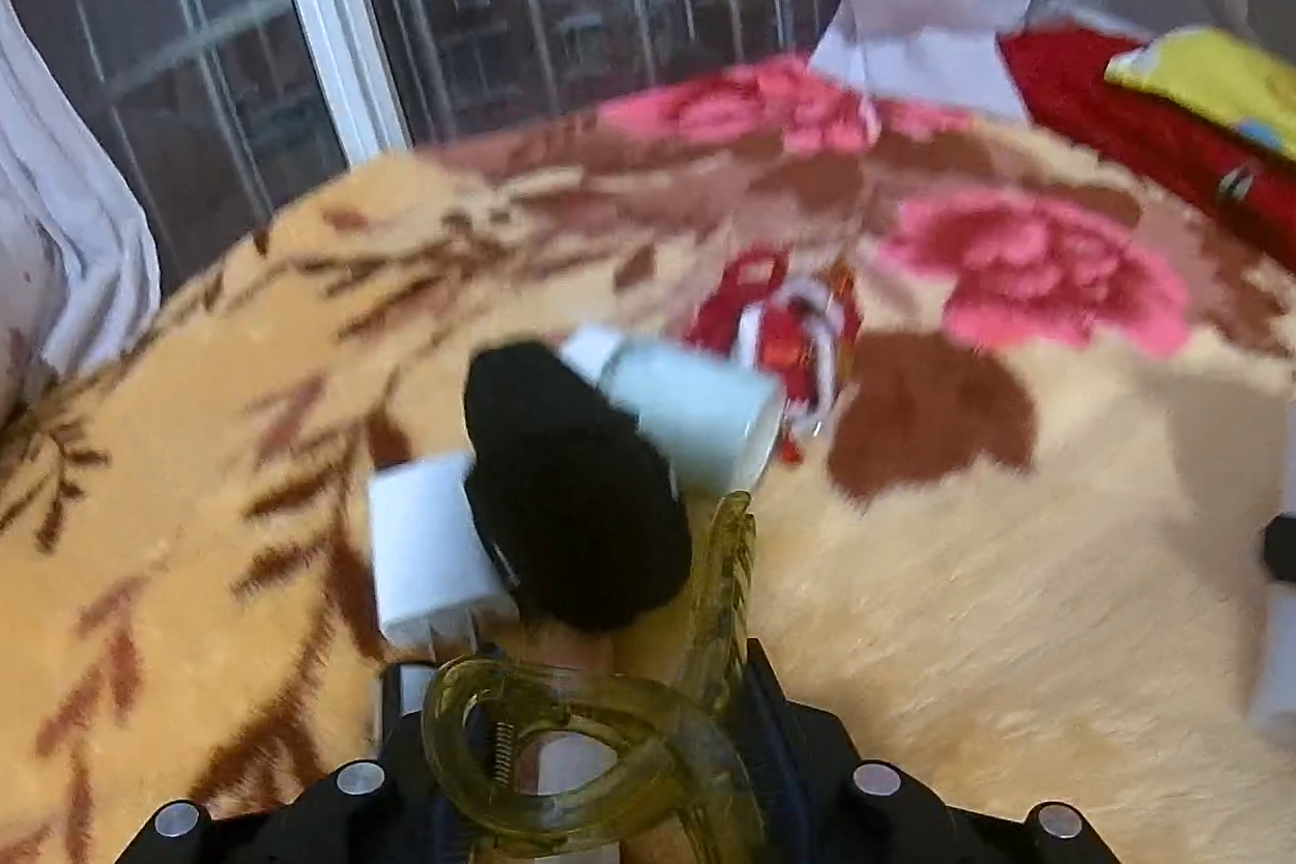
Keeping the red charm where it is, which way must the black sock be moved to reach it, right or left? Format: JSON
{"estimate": "right"}

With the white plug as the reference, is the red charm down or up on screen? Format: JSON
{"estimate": "up"}

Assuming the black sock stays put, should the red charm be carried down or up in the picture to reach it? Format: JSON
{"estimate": "down"}

